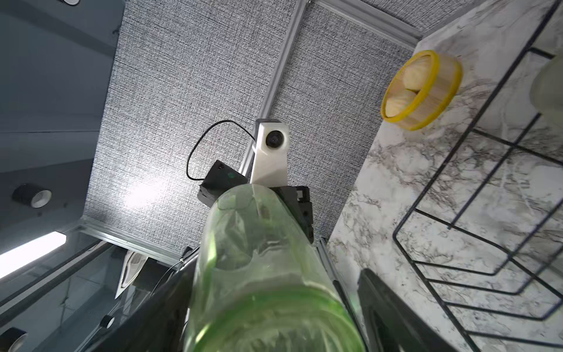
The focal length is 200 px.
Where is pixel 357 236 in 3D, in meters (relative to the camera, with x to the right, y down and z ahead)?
(0.242, 0.183, 0.566)

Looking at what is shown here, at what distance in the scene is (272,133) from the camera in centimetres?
22.1

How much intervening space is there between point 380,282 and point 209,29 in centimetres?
81.1

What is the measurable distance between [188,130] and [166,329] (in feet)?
2.407

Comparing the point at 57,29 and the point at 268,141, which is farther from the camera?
the point at 57,29

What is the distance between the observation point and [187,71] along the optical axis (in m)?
0.695

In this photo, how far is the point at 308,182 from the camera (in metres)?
0.767

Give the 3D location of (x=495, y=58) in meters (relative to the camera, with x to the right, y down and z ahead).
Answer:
(0.400, -0.186, 0.353)

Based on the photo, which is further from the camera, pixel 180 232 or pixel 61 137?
pixel 61 137

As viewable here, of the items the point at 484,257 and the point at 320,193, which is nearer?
the point at 484,257

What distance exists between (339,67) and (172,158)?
0.690m

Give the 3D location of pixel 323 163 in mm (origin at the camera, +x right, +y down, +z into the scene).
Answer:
(193, -20, 753)

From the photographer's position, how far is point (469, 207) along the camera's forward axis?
1.017ft

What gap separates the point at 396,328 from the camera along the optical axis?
6.7 cm

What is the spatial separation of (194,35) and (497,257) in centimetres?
88.2

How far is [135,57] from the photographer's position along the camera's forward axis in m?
0.685

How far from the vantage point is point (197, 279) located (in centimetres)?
8.9

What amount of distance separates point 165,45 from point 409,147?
2.671 ft

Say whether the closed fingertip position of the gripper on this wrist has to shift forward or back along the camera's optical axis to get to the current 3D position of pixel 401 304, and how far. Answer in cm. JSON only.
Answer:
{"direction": "back", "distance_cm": 2.5}

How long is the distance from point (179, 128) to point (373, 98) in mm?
715

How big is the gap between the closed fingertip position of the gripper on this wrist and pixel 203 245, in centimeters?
4.5

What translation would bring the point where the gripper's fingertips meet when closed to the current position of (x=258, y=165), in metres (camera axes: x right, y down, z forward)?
(-0.016, -0.055, 0.141)

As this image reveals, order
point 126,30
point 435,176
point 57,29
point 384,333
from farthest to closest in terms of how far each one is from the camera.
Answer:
point 57,29 > point 126,30 > point 435,176 > point 384,333

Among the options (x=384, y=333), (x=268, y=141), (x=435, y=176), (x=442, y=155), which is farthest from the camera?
(x=442, y=155)

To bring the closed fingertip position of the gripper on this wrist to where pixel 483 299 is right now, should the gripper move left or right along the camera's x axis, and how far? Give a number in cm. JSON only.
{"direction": "right", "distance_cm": 27.4}

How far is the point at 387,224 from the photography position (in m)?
0.467

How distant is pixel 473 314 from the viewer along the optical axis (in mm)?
260
